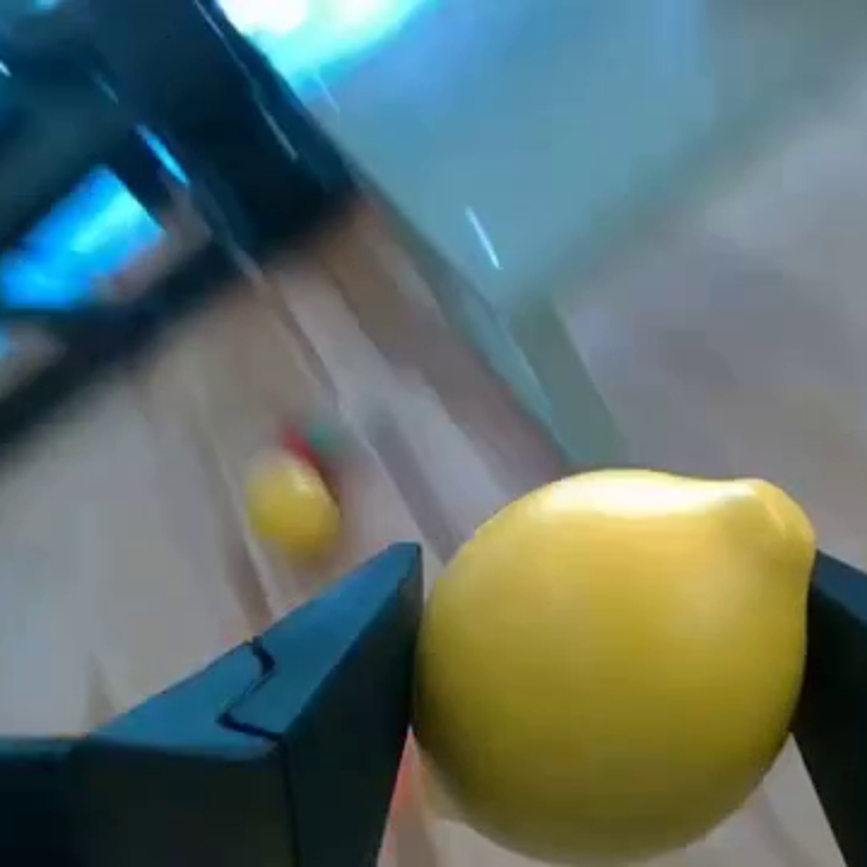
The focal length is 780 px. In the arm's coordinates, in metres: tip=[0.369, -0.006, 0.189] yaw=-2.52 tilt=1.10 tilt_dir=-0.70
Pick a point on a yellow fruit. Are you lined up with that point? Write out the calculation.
Yellow fruit: pixel (612, 646)
Where the gripper would land if lowered vertically: (603, 565)
Offset right in the picture ≈ 0.009 m
Offset up in the picture ≈ -0.024 m
Picture right, in the arm's axes = (cos(yaw), sin(yaw)) = (cos(-2.52), sin(-2.52)) = (-0.813, -0.582)
Picture up, in the arm's axes = (-sin(yaw), cos(yaw)) = (0.582, -0.813)
Move = offset right × picture right + offset up × picture up = 0.009 × (-0.813, -0.582) + (-0.024) × (0.582, -0.813) = (-0.021, 0.014) m
Goal = tip + move = (0.369, -0.006) + (-0.021, 0.014) = (0.348, 0.008) m
Distance to move = √((-0.021)² + 0.014²) = 0.025 m
Lined up (within 0.02 m)? 0.025 ≥ 0.02, so no
